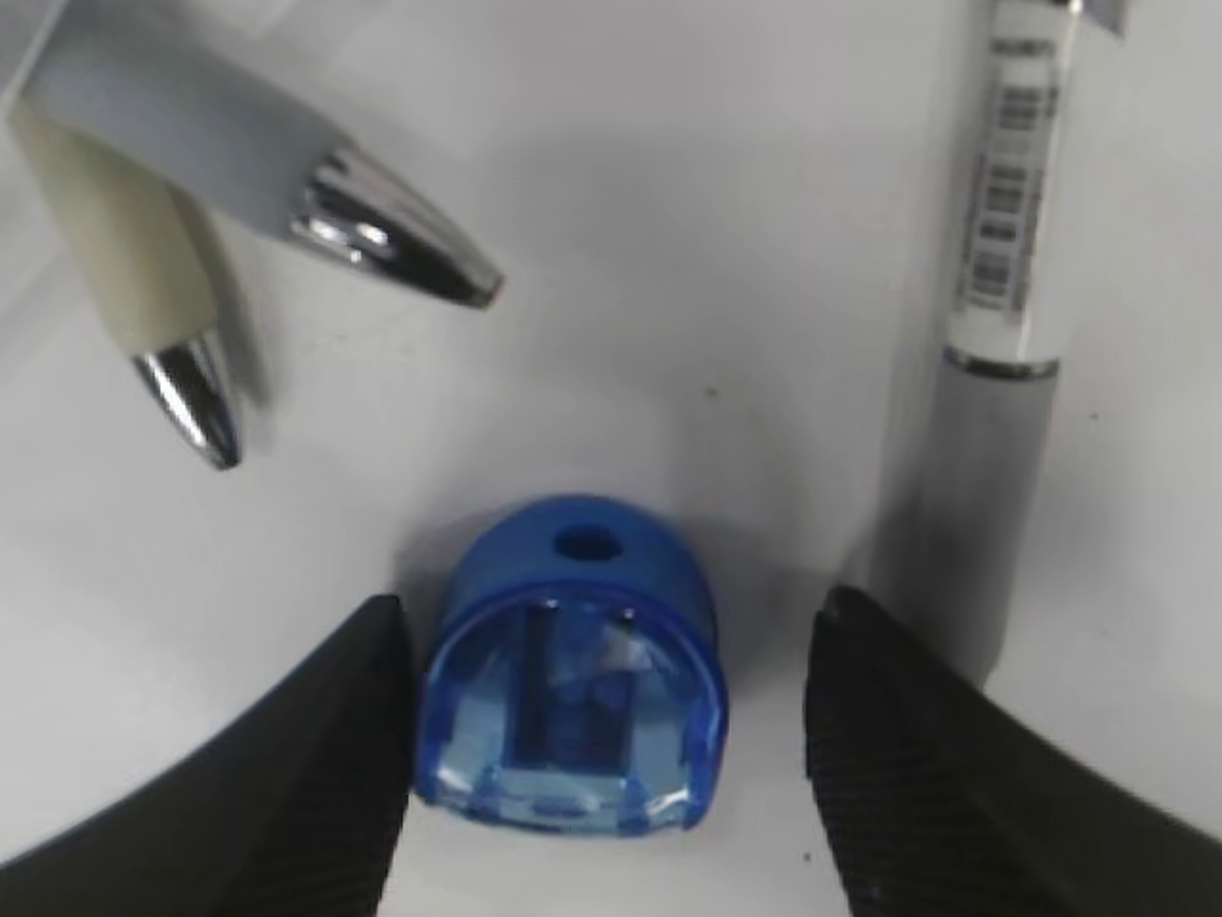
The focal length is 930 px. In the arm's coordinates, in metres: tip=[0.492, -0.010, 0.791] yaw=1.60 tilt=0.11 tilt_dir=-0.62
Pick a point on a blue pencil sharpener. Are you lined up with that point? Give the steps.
Blue pencil sharpener: pixel (571, 667)
Spot straight below the gripper: (605, 618)
Gap right in the image: about -0.004 m
Gap up in the image: about 0.006 m, ignoring height (the point only appears below the landing spot because of the viewpoint)
Image right, in the arm's axes = (cos(yaw), sin(yaw)) = (cos(1.60), sin(1.60)) = (-0.029, 1.000)
Image up, in the arm's axes = (-sin(yaw), cos(yaw)) = (-1.000, -0.029)
Move = gap right * image right + gap up * image up = -0.004 * (-0.029, 1.000) + 0.006 * (-1.000, -0.029) = (-0.006, -0.004) m
New position = tip + move = (0.492, -0.010) + (-0.006, -0.004) = (0.486, -0.014) m
Length of the move = sqrt((-0.006)^2 + (-0.004)^2) = 0.007 m
Lined up (within 0.02 m)? 0.007 < 0.02, so yes
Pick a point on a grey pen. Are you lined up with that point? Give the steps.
Grey pen: pixel (995, 383)
Spot straight below the gripper: (605, 618)
Gap right in the image: about 0.040 m
Gap up in the image: about 0.038 m
Image right, in the arm's axes = (cos(yaw), sin(yaw)) = (cos(1.60), sin(1.60)) = (-0.029, 1.000)
Image up, in the arm's axes = (-sin(yaw), cos(yaw)) = (-1.000, -0.029)
Move = gap right * image right + gap up * image up = 0.040 * (-0.029, 1.000) + 0.038 * (-1.000, -0.029) = (-0.039, 0.039) m
New position = tip + move = (0.492, -0.010) + (-0.039, 0.039) = (0.453, 0.029) m
Length of the move = sqrt((-0.039)^2 + 0.039^2) = 0.055 m
Lined up (within 0.02 m)? 0.055 >= 0.02, so no
